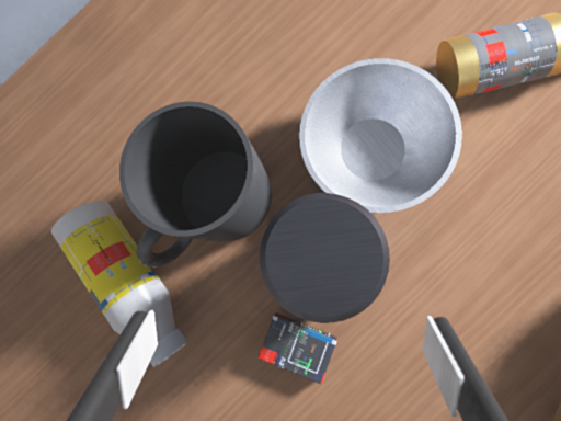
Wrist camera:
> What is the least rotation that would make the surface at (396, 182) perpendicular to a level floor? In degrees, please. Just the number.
41
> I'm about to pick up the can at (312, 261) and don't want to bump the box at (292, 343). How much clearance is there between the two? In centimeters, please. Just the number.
1.7
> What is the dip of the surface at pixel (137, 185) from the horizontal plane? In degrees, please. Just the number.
90
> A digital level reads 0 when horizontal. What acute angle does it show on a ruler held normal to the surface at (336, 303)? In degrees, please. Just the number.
90
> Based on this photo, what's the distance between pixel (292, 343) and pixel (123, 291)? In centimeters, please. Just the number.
13.2
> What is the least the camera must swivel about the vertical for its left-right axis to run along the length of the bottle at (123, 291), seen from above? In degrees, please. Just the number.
53
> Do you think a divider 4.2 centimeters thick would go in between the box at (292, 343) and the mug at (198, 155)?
Yes
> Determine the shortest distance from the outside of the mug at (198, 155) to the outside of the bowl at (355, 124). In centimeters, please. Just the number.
3.1
